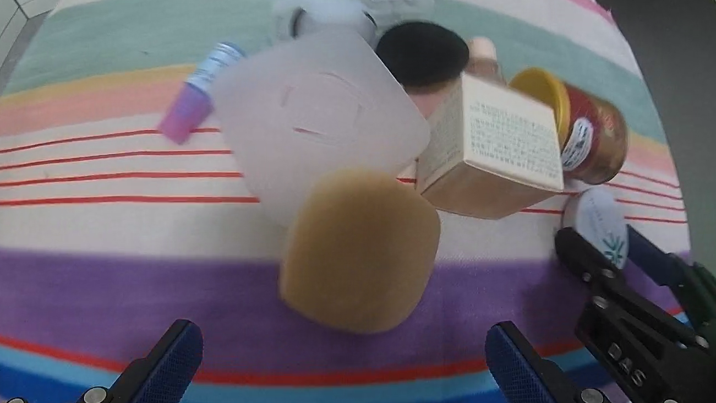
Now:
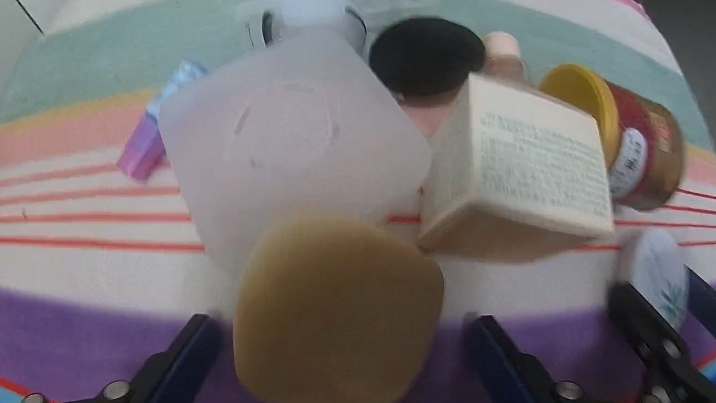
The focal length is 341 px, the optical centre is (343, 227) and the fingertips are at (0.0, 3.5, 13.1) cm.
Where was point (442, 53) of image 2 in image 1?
[436, 53]
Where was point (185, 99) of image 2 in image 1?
[235, 76]
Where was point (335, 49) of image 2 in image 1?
[358, 46]
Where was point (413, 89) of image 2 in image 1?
[411, 79]
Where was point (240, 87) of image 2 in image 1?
[283, 71]
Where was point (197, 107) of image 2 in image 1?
[247, 83]
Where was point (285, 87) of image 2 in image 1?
[319, 72]
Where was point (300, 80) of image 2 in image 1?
[332, 69]
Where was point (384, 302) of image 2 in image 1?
[404, 234]
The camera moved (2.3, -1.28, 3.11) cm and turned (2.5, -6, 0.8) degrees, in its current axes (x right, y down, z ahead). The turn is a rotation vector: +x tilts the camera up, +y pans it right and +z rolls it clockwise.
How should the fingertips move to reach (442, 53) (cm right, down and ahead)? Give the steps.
In image 1: (436, 53)
Lens distortion: large, but it mostly cancels out here
Without the rotation = (436, 53) rotated by (-2.5, 6, -0.8) degrees = (471, 64)
Parallax in x = 471 − 442 = 29 px
Pixels from centre = 471 − 343 = 128 px
Depth = (focal length × move right − pixels from centre × move ahead) ÷ parallax = (341 × 2.3 − 128 × 3.11) ÷ 29 = (784.3 − 398.08) ÷ 29 = 386.22 ÷ 29 = 13.3 cm
Right of the camera ≈ 4.4 cm
Down from the camera ≈ -7.8 cm
From the fingertips = (right, down, depth) − fingertips = (4.4, -7.8, 13.3) − (0.0, 3.5, 13.1) = (4.4, -11.3, 0.2) cm
If I closed now, would that point be between the fingertips? no
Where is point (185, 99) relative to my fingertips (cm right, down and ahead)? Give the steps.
In image 1: (235, 76)
Lens distortion: too large to triangulate
Depth by eye ≈ 11.2 cm
Right of the camera ≈ -5.9 cm
Down from the camera ≈ -4.8 cm
From the fingertips = (right, down, depth) − fingertips = (-5.9, -4.8, 11.2) − (0.0, 3.5, 13.1) = (-5.9, -8.3, -1.9) cm
If I closed now, would that point be between the fingertips? no
